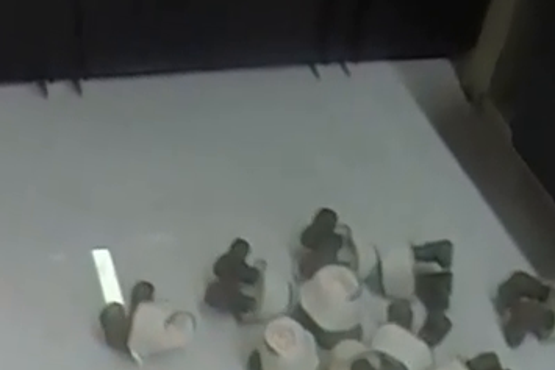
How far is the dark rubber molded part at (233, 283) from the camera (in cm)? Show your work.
Opposite edges: (238, 237), (238, 320)
Real span ≈ 3.0 cm
Span in pixels = 320 - 237 = 83 px
Focal length ≈ 960 px
Depth = focal length * real span / span in pixels = 960 * 3.0 / 83 = 34.7 cm
